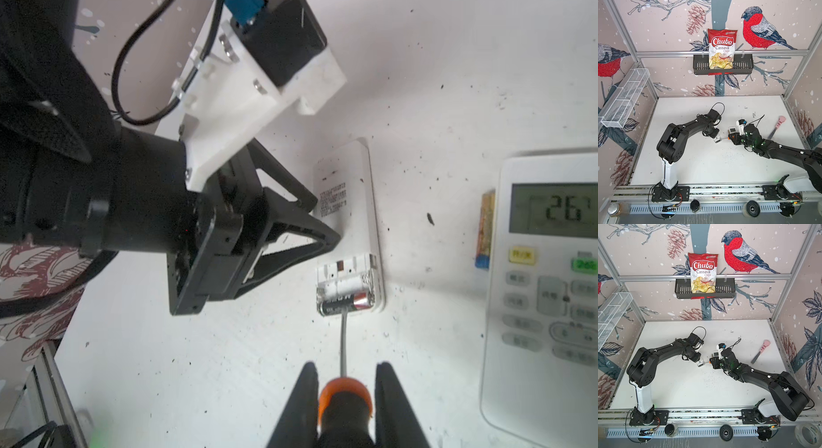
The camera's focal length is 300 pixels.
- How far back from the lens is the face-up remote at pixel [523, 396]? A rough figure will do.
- 13 cm
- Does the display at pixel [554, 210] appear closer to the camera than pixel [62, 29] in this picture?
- no
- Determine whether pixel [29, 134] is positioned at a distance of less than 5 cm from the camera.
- no
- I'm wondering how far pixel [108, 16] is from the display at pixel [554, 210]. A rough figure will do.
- 73 cm
